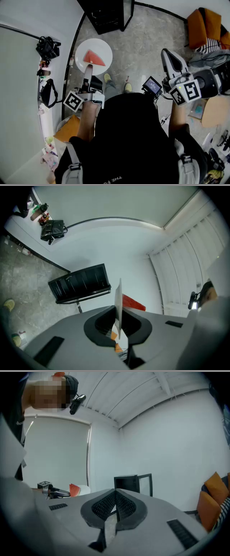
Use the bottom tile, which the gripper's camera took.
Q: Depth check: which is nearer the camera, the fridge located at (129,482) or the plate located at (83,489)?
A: the plate
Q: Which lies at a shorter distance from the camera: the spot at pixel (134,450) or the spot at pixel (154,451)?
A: the spot at pixel (154,451)
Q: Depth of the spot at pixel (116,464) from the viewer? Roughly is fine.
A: 5 feet
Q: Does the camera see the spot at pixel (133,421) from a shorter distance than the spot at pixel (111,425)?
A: yes
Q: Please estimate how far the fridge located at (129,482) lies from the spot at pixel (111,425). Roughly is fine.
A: 6 feet
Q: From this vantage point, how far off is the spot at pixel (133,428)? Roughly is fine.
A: 5 feet
